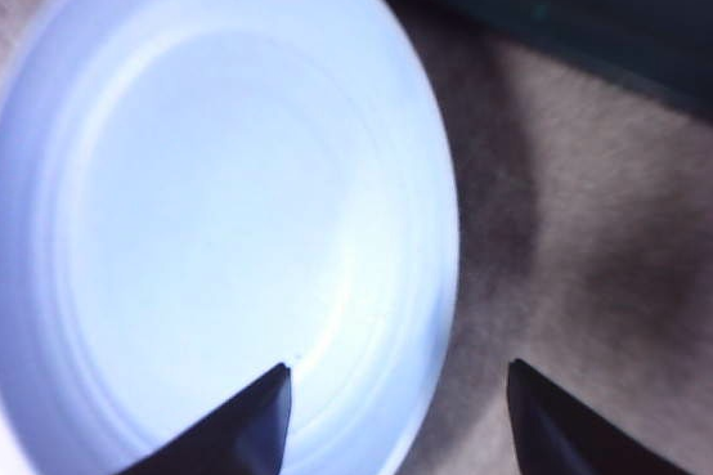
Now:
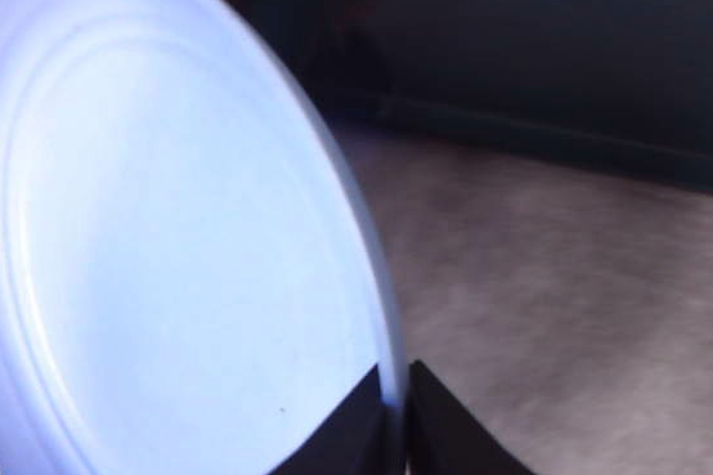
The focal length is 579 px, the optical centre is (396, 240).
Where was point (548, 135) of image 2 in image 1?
out of view
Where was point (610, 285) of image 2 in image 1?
out of view
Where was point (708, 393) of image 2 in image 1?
out of view
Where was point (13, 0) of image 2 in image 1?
out of view
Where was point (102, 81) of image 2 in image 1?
out of view
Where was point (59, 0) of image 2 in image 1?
out of view
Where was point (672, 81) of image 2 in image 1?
out of view
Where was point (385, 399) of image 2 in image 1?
on the gripper
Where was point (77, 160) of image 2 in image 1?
out of view
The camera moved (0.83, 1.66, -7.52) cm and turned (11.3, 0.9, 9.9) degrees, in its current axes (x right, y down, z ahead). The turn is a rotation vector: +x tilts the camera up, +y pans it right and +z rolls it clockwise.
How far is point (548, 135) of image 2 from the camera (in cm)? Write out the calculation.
Match in image 1: out of view, so can't triangulate
Estimated depth ≈ 20.9 cm
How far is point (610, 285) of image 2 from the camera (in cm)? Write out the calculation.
Match in image 1: out of view, so can't triangulate
Estimated depth ≈ 19.8 cm
